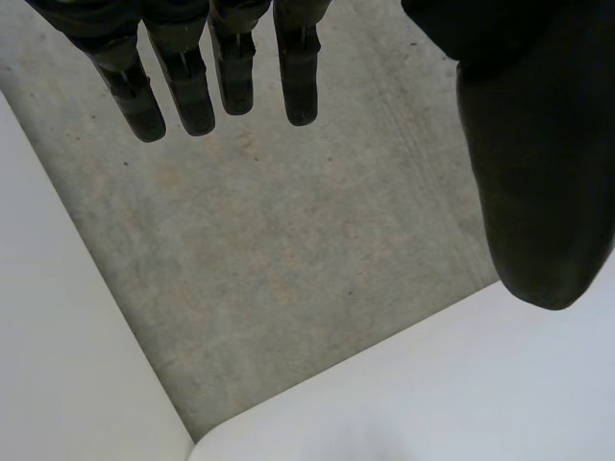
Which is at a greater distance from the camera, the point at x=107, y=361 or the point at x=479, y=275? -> Looks like the point at x=479, y=275.
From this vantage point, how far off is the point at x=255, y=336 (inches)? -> About 25.2 inches.
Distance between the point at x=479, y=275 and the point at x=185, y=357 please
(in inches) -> My estimate is 20.5 inches.
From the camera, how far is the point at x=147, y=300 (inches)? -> I'd estimate 24.9 inches.
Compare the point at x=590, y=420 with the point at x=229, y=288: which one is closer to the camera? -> That's the point at x=590, y=420.
